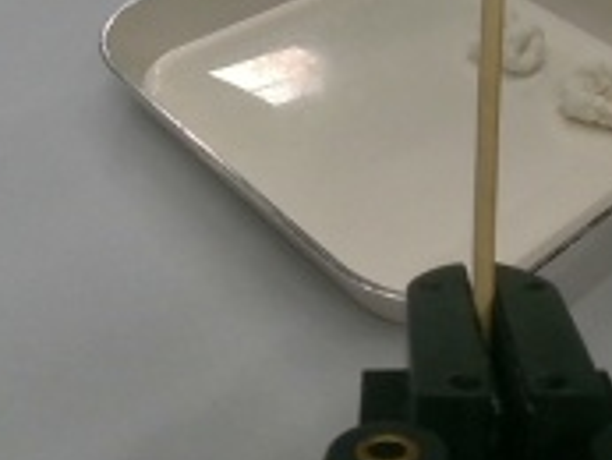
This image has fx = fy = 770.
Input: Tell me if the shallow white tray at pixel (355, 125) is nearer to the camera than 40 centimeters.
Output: Yes.
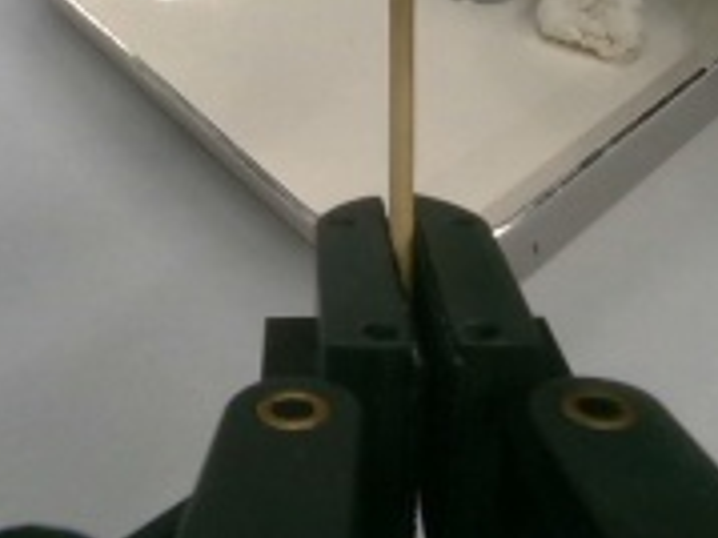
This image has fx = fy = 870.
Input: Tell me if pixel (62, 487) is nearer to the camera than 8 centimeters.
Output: No.
